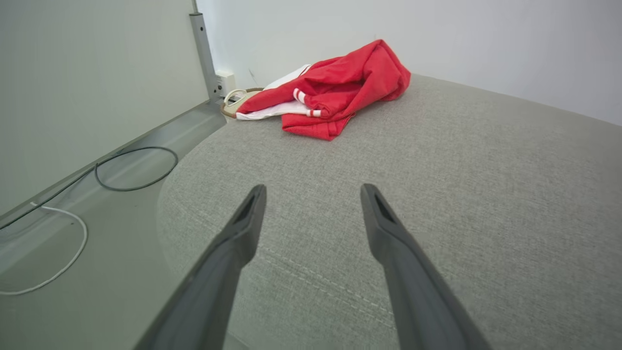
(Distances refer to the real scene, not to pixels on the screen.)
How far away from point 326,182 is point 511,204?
0.162m

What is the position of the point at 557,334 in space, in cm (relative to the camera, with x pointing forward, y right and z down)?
(13.8, 16.0, 9.6)

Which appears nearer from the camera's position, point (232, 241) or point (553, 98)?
point (232, 241)

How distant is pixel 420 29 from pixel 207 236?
2.127 ft

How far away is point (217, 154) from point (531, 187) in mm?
314

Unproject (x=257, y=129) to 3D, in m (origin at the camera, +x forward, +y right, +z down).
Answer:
(0.289, -0.065, -0.070)

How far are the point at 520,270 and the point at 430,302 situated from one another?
0.166m

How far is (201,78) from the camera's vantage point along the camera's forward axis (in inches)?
31.33

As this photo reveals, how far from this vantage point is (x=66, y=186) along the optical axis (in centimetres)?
62.2

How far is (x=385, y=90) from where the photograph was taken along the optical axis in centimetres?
28.8

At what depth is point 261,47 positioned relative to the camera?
0.761 meters

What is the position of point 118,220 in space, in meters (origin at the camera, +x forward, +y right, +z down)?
(0.561, -0.473, 0.085)

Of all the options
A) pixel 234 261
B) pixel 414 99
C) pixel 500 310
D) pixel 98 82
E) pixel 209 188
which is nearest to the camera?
pixel 234 261

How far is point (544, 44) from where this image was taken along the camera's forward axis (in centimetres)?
45.5

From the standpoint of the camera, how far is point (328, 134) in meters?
0.257

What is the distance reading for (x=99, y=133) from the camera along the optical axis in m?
0.578

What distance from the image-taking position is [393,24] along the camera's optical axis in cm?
56.6

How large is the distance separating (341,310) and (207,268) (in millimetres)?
125

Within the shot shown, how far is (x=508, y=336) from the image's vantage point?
141 millimetres

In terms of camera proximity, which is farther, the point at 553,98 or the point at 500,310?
the point at 553,98

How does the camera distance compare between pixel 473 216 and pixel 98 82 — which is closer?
pixel 473 216

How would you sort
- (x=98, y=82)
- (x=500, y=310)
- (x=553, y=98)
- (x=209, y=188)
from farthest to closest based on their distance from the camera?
(x=98, y=82) > (x=553, y=98) > (x=209, y=188) > (x=500, y=310)

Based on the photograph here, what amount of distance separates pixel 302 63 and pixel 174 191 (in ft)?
2.063
